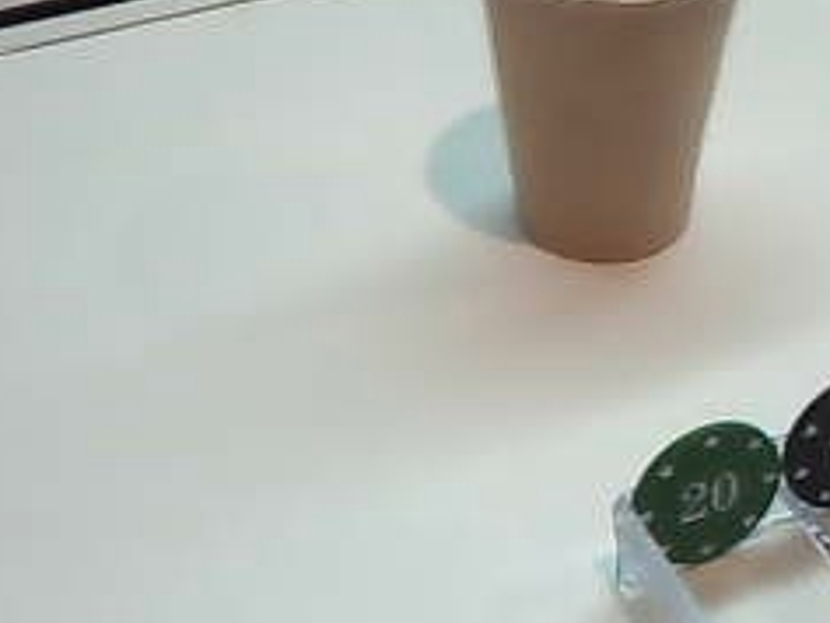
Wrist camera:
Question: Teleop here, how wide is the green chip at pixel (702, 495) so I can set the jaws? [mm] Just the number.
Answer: 33

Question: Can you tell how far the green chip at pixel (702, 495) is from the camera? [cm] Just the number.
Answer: 35.8

